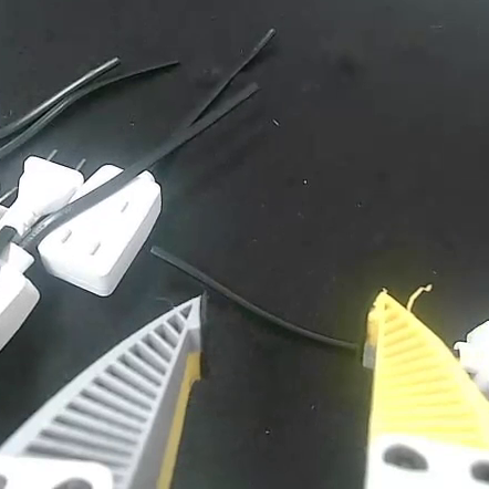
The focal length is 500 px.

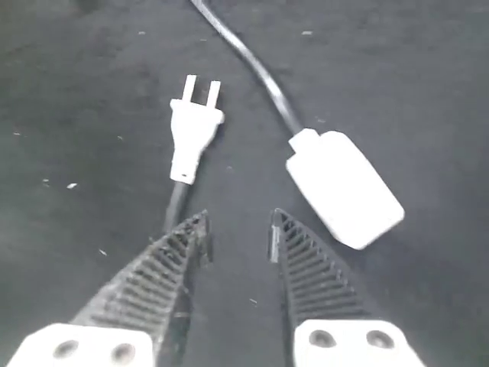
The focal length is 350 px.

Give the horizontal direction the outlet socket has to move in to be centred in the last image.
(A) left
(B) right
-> A
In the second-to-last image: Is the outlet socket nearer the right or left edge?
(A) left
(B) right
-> A
